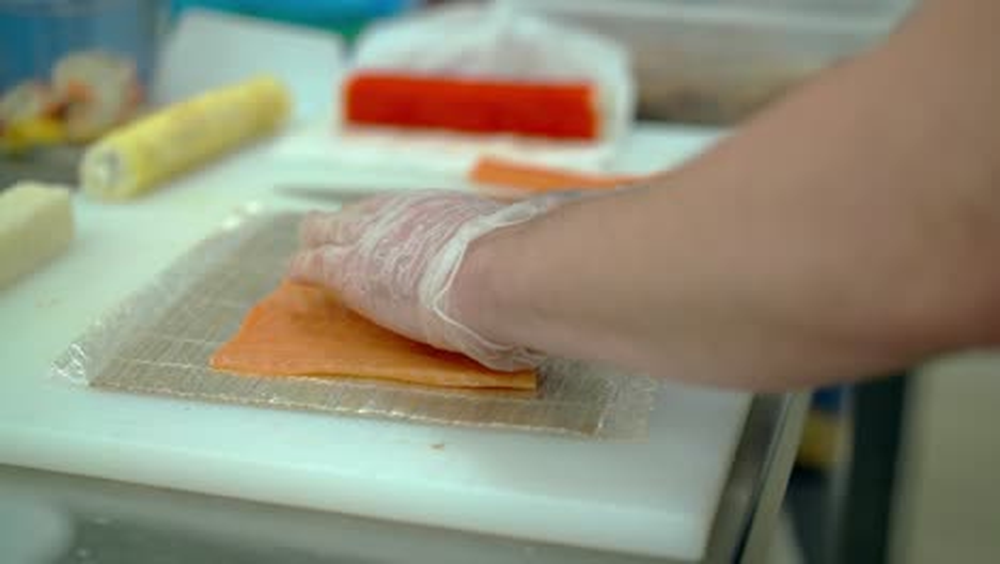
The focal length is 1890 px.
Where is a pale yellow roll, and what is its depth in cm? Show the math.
Position in the image: (182, 137)
Edge pixels: (82, 182), (287, 92)
Span in the image = √((287 − 82)² + (182 − 92)²) = 224 px
Real span ≈ 14.8 cm
Distance from the camera = focal length × real span ÷ span in the image = 1890 × 14.8 ÷ 224 = 124.9 cm
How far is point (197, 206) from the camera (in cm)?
119.0
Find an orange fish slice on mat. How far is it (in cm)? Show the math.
Position in the image: (342, 347)
Edge pixels: (240, 330), (535, 381)
Span in the image = √((535 − 240)² + (381 − 330)²) = 299 px
Real span ≈ 14.9 cm
Distance from the camera = focal length × real span ÷ span in the image = 1890 × 14.9 ÷ 299 = 94.2 cm
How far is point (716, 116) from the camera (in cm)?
148.2
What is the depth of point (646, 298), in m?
0.787
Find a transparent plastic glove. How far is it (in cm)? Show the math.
Position in the image: (411, 263)
Edge pixels: (302, 236), (541, 357)
Span in the image = √((541 − 302)² + (357 − 236)²) = 268 px
Real span ≈ 13.2 cm
Distance from the camera = focal length × real span ÷ span in the image = 1890 × 13.2 ÷ 268 = 93.1 cm
